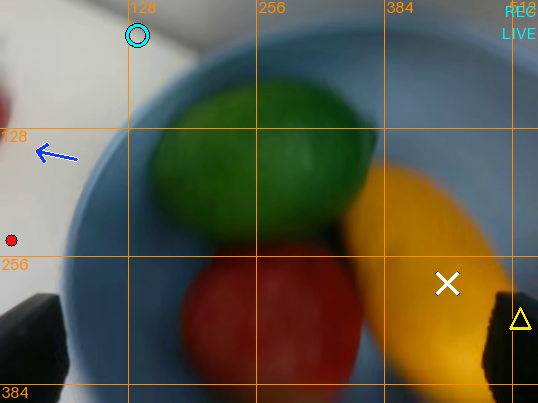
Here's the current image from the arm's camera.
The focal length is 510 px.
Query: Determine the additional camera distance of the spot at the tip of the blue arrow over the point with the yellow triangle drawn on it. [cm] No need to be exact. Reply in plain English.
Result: Approximately 17 cm.
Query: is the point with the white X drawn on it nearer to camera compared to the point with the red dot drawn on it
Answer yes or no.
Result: yes
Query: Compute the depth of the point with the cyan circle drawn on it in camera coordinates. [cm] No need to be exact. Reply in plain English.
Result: Looks like 29 cm.
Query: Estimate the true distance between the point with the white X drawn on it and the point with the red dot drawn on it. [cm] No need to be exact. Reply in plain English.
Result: That's roughly 22 cm.
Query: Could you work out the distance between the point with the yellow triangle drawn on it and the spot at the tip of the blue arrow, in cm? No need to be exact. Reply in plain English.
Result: My estimate is 25 cm.
